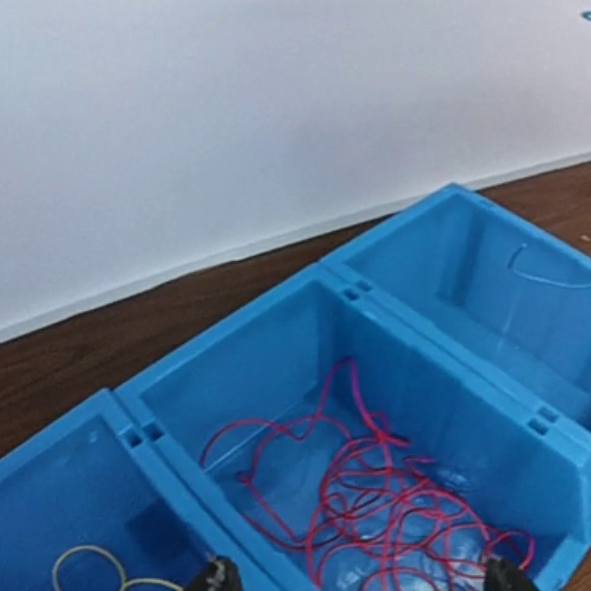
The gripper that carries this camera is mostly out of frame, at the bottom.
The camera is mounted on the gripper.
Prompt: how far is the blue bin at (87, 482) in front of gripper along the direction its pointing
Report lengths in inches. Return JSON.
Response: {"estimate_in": 5.3}

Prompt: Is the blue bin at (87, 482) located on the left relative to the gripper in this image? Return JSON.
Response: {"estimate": true}

